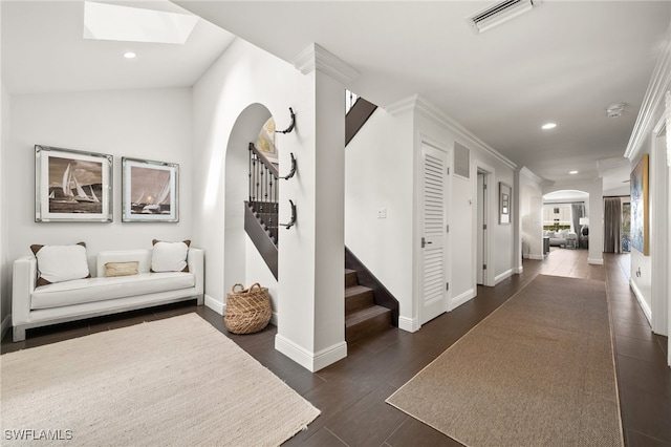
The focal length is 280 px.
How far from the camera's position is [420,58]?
2.15 metres

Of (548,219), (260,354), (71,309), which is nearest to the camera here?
(260,354)

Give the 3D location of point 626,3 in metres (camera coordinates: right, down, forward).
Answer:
(1.67, -1.26, 1.60)

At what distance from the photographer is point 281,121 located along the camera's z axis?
8.30ft

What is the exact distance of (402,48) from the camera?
203 centimetres

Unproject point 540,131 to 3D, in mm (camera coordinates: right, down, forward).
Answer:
(2814, -1259, 3826)

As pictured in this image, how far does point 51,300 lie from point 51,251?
720 millimetres

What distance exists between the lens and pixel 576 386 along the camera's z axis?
1.92 m

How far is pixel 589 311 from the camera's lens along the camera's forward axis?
3.56 meters

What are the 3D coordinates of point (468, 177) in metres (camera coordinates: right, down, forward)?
(1.92, -0.66, 4.04)

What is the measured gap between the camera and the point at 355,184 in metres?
3.38

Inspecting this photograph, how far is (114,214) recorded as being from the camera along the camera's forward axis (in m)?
3.81

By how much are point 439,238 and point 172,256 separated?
3.52 m

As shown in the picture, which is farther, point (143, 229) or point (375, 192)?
point (143, 229)

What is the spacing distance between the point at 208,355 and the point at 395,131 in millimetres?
2804

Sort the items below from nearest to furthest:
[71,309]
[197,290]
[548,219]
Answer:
[71,309] → [197,290] → [548,219]

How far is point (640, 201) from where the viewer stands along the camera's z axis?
3.71 m

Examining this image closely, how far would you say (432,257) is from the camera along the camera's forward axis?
326 centimetres

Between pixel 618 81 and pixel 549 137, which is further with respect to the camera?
pixel 549 137

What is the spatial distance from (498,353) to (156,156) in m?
4.89

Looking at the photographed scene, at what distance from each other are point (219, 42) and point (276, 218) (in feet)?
7.83

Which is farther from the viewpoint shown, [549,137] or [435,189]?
[549,137]

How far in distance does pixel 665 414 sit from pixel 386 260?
7.02 ft
